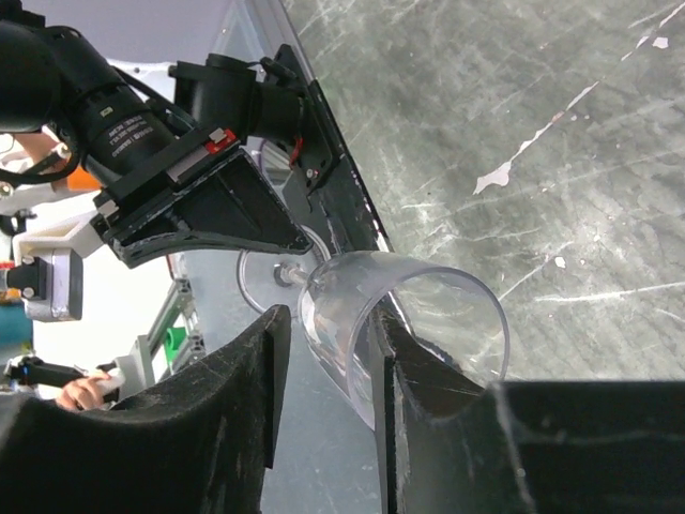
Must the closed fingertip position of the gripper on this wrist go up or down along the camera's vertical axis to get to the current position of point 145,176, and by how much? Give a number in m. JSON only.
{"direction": "up", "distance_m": 0.065}

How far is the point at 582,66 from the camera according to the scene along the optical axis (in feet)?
0.979

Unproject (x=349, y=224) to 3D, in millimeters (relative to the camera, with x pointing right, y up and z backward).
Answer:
(7, 35, -495)

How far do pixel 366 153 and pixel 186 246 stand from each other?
0.229 meters

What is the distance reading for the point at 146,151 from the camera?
281 millimetres

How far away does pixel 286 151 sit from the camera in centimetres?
56.9

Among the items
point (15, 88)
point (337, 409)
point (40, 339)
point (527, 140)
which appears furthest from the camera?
point (40, 339)

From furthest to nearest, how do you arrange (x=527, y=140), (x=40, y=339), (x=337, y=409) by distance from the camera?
(x=40, y=339) > (x=337, y=409) > (x=527, y=140)

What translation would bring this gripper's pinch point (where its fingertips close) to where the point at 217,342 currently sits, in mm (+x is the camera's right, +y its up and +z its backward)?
(-206, -125, -634)

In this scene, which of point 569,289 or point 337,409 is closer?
point 569,289

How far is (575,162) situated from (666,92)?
0.062m

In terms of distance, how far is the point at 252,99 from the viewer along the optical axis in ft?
1.639

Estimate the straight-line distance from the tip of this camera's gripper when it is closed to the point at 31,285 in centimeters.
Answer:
20.5

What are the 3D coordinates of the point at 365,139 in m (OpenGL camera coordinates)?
(0.024, 0.120, -0.475)

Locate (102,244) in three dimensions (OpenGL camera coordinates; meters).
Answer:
(-0.150, 0.008, -0.290)

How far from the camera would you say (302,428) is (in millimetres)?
574

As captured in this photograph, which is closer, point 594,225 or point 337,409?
point 594,225

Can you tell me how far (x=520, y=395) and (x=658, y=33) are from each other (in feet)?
1.046

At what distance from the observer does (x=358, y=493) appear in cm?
48.7

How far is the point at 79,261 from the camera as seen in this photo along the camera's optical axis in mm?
291

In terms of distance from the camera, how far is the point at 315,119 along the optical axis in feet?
1.735

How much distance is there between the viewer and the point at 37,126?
0.270 m

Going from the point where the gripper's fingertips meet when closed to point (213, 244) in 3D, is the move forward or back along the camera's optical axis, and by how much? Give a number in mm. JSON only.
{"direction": "forward", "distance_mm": 159}

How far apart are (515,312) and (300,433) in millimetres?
346

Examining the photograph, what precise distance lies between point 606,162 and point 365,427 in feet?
1.090

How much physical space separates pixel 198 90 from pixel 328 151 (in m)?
0.145
